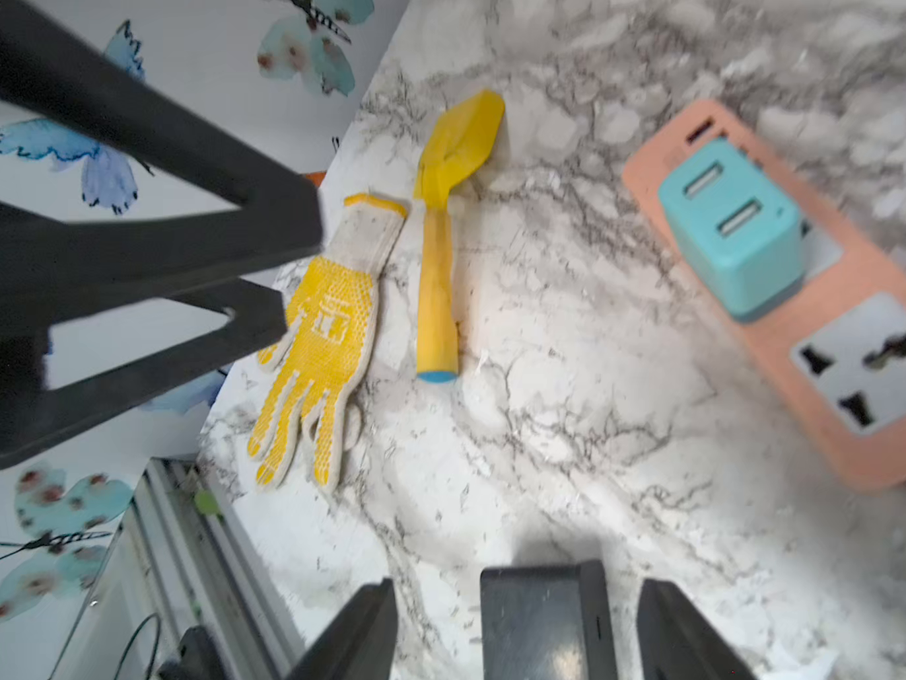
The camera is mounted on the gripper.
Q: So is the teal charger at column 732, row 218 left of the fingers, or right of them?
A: For the teal charger at column 732, row 218, it's right.
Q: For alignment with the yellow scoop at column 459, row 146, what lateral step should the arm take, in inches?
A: That's 1.2 inches left.
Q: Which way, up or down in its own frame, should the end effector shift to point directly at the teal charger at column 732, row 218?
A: Move up.
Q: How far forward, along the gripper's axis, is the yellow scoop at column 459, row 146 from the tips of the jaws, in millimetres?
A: Estimated 248 millimetres.
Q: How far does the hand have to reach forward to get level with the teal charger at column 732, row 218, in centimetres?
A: 7.6 centimetres forward.
